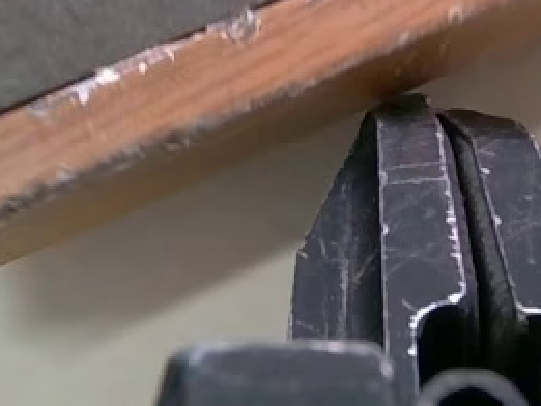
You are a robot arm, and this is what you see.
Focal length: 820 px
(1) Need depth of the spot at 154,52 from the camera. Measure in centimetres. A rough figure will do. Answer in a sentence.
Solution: The depth is 9 centimeters.
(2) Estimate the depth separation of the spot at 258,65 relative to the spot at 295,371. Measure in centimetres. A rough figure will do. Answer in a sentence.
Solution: It's 3 centimeters farther away.
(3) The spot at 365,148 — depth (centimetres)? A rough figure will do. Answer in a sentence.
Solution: I'd estimate 9 centimeters.
